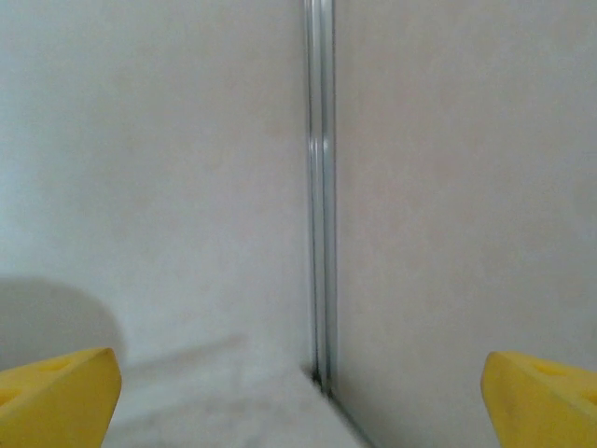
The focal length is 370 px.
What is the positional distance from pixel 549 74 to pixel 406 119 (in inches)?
5.90

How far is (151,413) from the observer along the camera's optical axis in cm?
54.4

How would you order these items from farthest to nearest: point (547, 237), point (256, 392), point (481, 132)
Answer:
point (256, 392)
point (481, 132)
point (547, 237)

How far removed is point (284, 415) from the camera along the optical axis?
0.548 m

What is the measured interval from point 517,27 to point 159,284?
1.562 feet

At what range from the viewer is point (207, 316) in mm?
544

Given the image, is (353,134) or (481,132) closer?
(481,132)

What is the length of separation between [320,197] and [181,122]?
0.220 m

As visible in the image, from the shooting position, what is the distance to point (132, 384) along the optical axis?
0.519 meters

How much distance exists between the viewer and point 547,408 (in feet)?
0.231

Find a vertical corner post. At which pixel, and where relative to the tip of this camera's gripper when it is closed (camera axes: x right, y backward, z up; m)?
(322, 187), offset (0.035, -0.453, 0.095)

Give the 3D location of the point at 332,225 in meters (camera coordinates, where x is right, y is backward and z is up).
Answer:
(0.052, -0.563, 0.003)

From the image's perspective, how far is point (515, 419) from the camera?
0.264 feet

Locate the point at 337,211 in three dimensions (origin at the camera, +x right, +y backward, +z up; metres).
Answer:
(0.059, -0.555, 0.024)

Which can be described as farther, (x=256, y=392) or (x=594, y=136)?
(x=256, y=392)

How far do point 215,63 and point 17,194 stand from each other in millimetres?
271

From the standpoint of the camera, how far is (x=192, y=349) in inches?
21.57

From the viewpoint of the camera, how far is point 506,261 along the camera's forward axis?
1.025 ft
